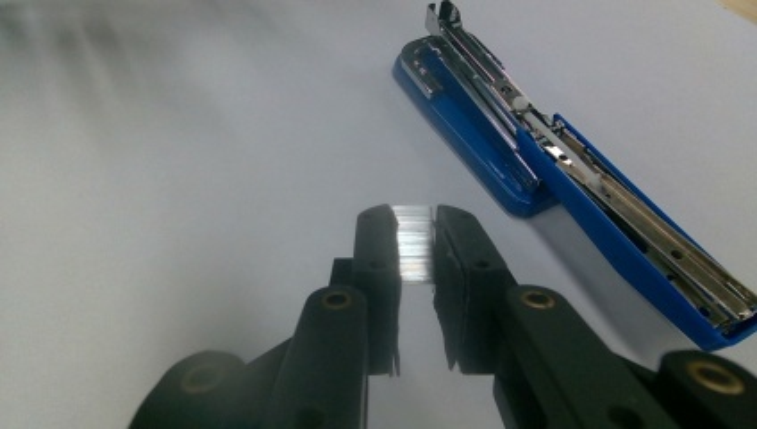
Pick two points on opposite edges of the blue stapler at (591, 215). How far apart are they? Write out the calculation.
Real size: about 21.2 cm
Endpoints: (410, 41), (727, 345)
Size in pixels = sqrt((727 - 410)^2 + (345 - 41)^2) = 439 px
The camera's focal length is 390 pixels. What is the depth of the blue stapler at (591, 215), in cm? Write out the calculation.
Depth = focal length * real size / size in pixels = 390 * 21.2 / 439 = 18.8 cm
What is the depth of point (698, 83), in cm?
24.5
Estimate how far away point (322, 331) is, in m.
0.063
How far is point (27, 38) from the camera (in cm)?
27.6
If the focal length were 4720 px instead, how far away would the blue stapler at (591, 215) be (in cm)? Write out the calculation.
Depth = focal length * real size / size in pixels = 4720 * 21.2 / 439 = 227.9 cm
